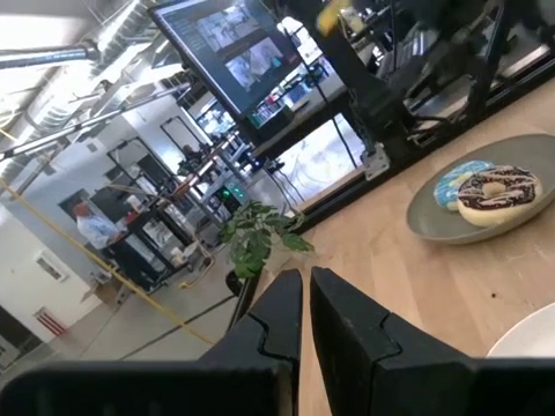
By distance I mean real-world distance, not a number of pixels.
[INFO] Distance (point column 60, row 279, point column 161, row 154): 2.23 meters
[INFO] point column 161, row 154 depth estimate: 4.93 meters
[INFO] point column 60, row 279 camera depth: 5.03 meters
